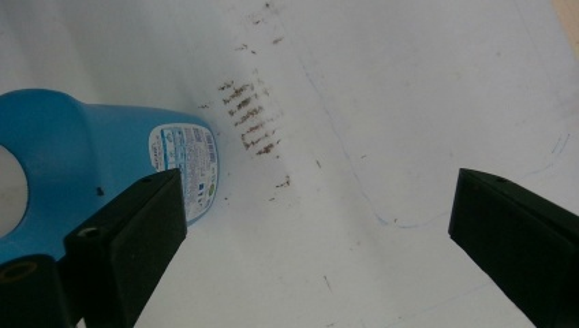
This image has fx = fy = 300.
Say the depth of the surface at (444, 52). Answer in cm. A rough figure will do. 25 centimetres
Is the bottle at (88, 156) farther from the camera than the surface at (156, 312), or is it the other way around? The surface at (156, 312)
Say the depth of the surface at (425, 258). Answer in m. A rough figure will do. 0.26 metres
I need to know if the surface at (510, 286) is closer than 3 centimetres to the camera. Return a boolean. False
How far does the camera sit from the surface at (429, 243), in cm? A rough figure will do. 26 centimetres
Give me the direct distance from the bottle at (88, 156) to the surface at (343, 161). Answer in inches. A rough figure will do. 8 inches
